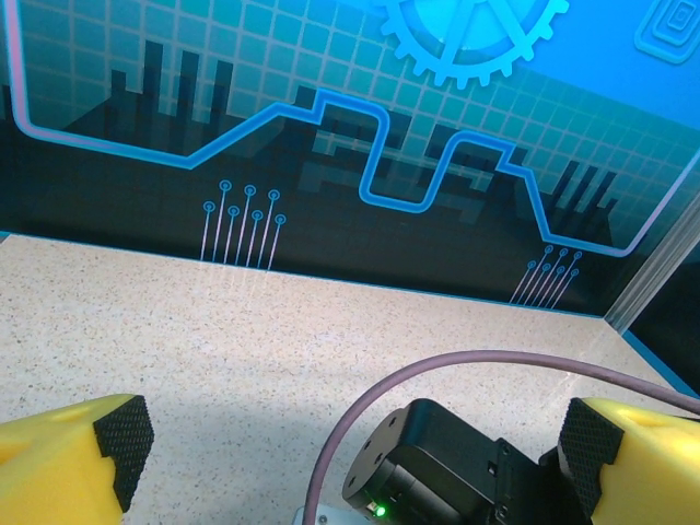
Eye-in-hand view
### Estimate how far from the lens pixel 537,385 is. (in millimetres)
657

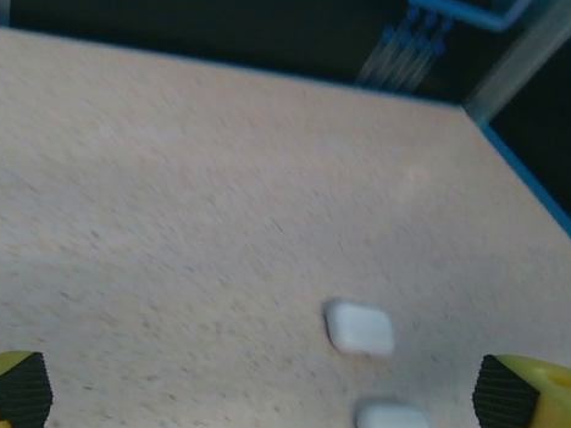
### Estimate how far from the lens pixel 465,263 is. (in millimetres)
558

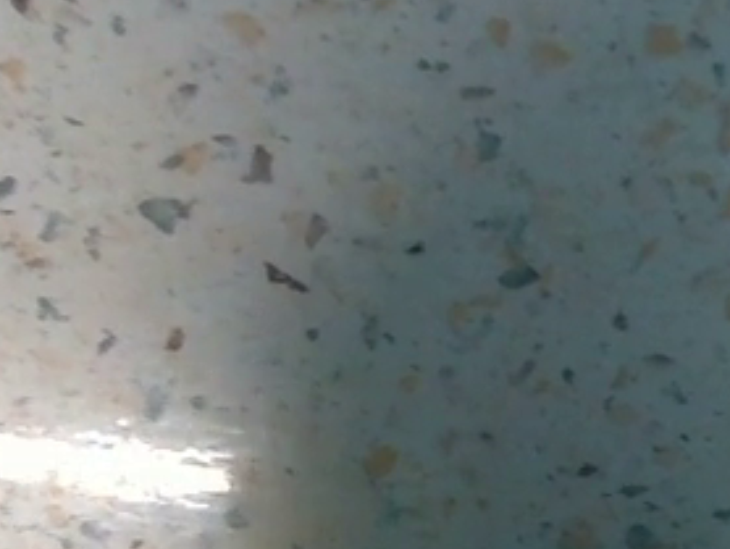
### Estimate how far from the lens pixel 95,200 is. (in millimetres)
95

